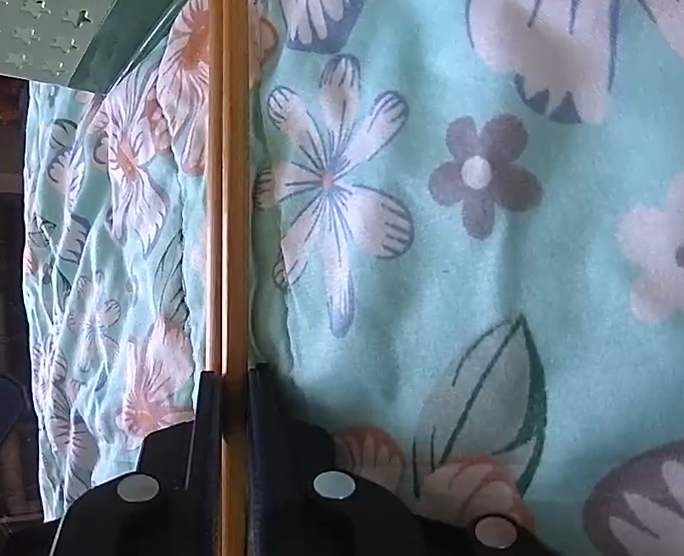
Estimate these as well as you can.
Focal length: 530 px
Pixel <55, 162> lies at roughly 25.5 centimetres from the camera.
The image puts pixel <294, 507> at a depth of 7.9 centimetres.
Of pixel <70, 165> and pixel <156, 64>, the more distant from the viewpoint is pixel <70, 165>.
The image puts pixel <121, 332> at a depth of 19.6 centimetres.
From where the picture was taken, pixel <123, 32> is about 16.5 centimetres away.
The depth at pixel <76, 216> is 22.0 centimetres.
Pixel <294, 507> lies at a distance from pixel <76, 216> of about 19.5 centimetres.
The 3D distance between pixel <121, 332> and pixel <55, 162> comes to 12.6 centimetres.
